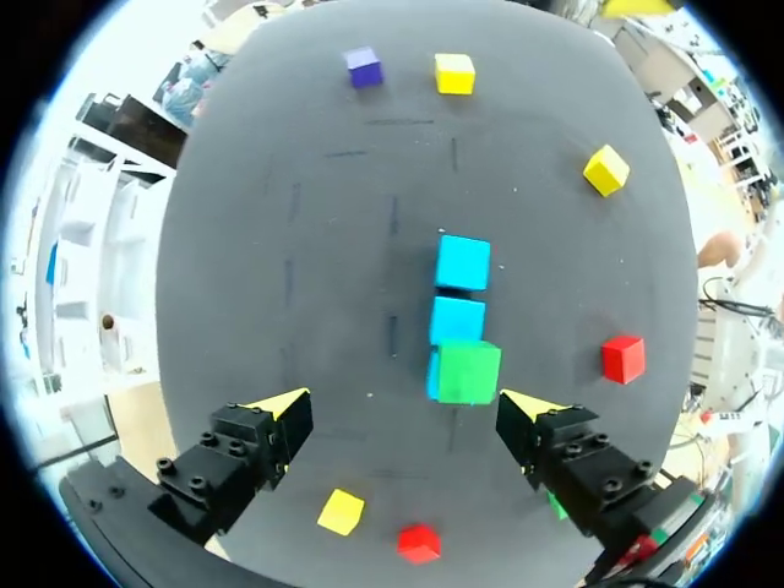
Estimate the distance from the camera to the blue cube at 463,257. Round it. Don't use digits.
Six inches.
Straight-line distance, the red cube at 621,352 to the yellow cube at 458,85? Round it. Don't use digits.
Ten inches.
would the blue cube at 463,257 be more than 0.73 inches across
Yes.
